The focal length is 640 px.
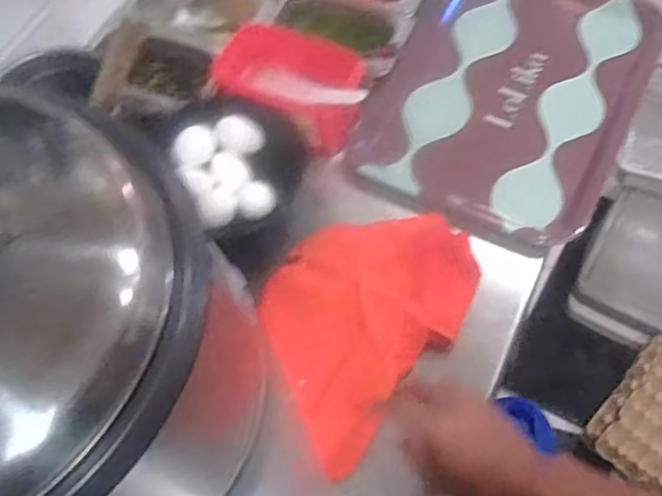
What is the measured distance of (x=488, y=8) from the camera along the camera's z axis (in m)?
0.898

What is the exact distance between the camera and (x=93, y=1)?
0.874m

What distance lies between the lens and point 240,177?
2.608ft

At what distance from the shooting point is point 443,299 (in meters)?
0.649

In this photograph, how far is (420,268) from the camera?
2.158 ft

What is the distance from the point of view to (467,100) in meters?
0.838

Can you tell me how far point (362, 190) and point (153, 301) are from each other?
1.151ft

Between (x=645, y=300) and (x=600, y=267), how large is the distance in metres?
0.131

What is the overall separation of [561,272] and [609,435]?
0.411m

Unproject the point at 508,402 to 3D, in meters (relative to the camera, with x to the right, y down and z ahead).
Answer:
(0.328, 0.290, 1.141)

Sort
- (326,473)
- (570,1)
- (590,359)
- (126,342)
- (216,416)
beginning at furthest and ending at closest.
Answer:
(590,359), (570,1), (216,416), (326,473), (126,342)

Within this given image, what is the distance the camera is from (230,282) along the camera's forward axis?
0.636 metres

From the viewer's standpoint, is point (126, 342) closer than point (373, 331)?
Yes

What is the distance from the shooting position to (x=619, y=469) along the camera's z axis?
3.868 feet

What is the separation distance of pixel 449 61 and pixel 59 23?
1.505 ft

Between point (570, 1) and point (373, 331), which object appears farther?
point (570, 1)

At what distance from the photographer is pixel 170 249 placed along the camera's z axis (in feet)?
1.610

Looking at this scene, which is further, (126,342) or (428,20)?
(428,20)

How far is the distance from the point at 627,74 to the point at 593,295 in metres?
0.727

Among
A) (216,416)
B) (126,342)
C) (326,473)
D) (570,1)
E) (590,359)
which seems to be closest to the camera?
(126,342)

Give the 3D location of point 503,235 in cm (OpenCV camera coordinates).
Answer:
(19.7, -1.4, 71.2)

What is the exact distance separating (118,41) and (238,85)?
0.459 feet

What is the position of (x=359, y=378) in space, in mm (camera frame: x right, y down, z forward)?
(31, 136, 665)
